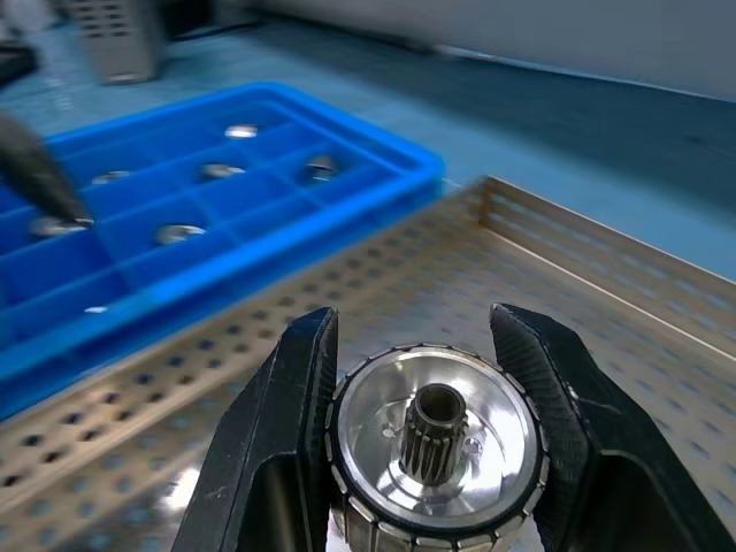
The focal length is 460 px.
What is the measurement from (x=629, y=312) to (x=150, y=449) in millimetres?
260

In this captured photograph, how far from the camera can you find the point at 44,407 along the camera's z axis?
0.175 m

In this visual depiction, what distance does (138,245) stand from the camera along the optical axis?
281mm

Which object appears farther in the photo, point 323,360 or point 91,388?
point 91,388

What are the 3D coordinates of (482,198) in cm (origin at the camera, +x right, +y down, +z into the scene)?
(8.1, -5.3, 30.0)

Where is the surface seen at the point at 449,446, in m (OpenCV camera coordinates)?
(0.013, 0.025, 0.066)

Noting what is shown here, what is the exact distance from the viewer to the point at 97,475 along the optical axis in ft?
0.635

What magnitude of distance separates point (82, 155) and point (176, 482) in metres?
0.268

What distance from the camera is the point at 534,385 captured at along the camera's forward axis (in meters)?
0.078

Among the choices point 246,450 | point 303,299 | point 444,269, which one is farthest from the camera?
point 444,269

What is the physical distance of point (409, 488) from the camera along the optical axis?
0.226 ft

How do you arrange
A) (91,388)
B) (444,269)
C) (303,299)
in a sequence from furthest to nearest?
1. (444,269)
2. (303,299)
3. (91,388)

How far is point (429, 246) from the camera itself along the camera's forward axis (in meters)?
0.283

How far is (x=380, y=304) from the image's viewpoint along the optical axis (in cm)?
26.6

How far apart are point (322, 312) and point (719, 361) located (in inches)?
9.32

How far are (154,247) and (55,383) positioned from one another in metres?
0.118

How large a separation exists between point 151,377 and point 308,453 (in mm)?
162

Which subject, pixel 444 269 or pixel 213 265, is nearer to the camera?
pixel 213 265

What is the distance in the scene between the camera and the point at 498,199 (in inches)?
11.85

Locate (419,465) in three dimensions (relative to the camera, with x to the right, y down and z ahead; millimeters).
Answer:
(9, 28, 68)

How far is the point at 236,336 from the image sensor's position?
216mm

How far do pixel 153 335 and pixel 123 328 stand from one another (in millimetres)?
16

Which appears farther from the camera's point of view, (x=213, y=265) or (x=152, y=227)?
(x=152, y=227)
